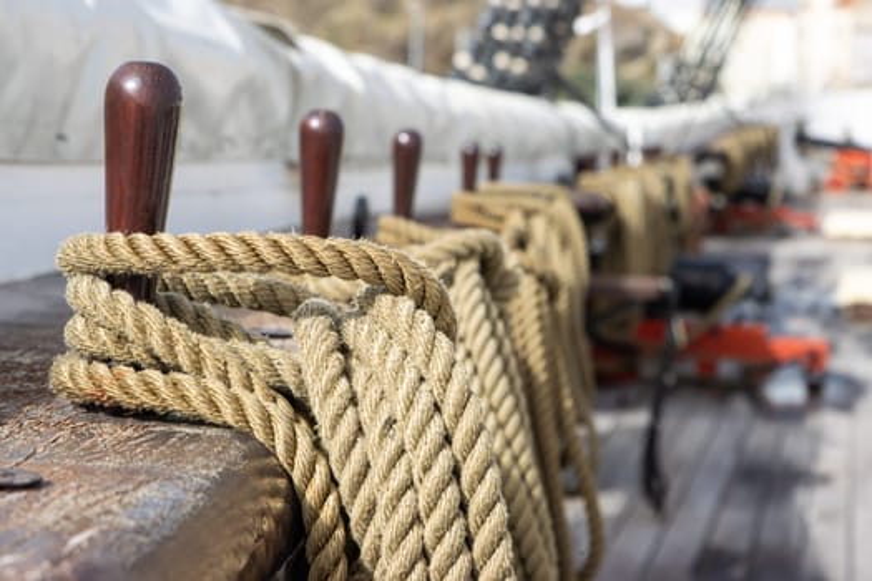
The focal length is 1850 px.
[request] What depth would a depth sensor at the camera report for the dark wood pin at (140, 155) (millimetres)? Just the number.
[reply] 1151
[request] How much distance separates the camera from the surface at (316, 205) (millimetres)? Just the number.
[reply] 1474
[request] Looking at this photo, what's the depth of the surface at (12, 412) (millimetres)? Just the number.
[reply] 1157
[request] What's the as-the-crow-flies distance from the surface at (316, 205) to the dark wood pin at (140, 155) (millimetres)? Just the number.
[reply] 335
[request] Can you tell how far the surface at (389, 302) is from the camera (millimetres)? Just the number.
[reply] 1170
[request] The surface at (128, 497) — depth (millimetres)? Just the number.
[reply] 999
